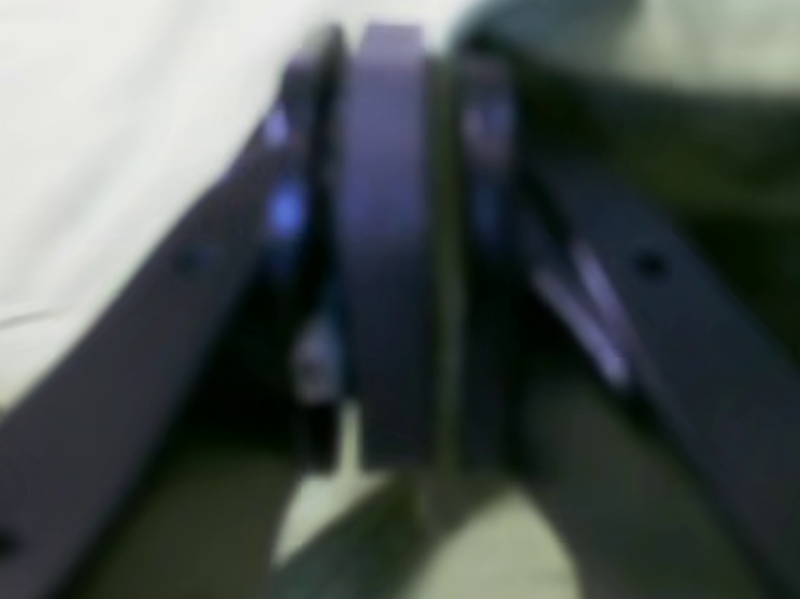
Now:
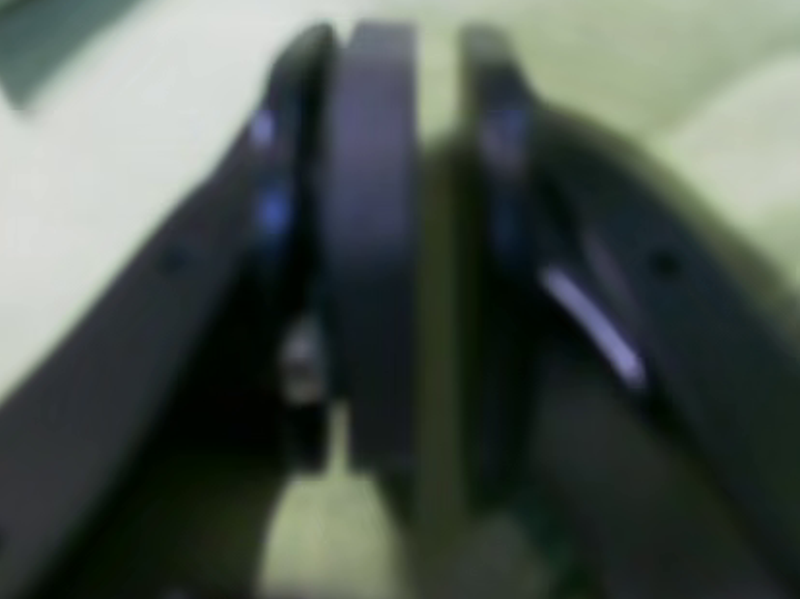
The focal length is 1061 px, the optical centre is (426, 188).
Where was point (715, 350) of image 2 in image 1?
on the gripper
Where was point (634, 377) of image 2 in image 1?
on the gripper
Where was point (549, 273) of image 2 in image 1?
on the gripper
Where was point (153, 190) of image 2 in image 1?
hidden
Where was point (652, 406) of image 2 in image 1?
on the gripper
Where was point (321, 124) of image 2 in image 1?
on the gripper
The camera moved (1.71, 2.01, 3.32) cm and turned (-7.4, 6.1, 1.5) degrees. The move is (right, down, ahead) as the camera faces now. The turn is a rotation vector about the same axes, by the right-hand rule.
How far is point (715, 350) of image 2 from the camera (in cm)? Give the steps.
Match in image 1: it moves with the camera, so can't triangulate
Depth ≈ 7.4 cm
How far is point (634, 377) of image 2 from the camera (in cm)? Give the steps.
Match in image 1: it moves with the camera, so can't triangulate
Depth ≈ 7.5 cm
